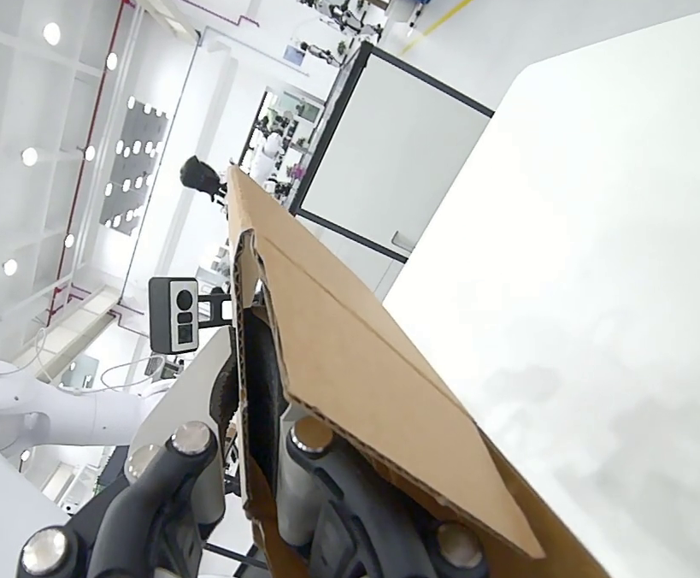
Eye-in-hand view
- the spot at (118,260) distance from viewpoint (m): 6.26
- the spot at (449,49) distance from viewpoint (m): 3.72
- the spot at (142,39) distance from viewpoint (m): 6.18
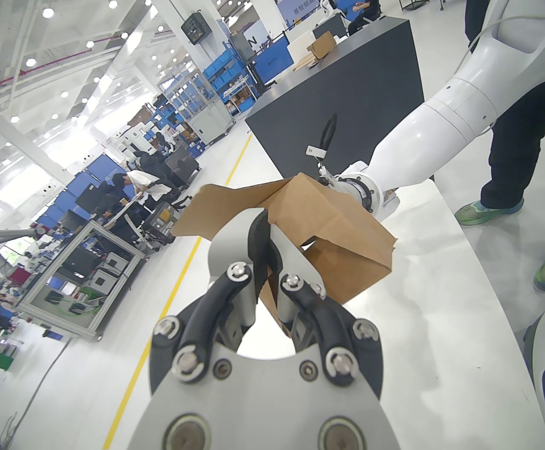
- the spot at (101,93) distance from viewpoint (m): 5.36
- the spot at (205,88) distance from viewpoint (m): 5.16
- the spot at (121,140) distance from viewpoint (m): 3.71
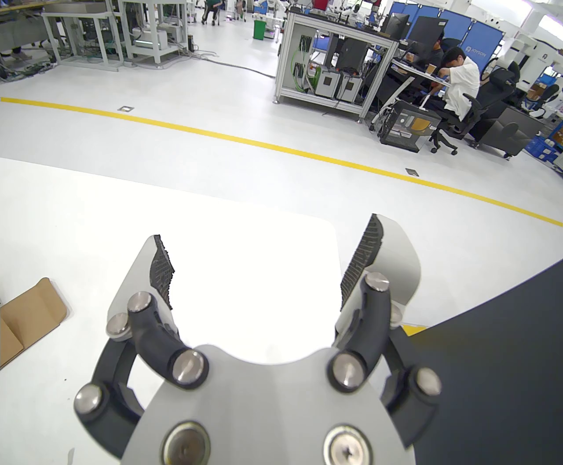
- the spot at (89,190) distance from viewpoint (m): 0.41
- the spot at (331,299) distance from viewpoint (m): 0.34
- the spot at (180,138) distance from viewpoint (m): 1.79
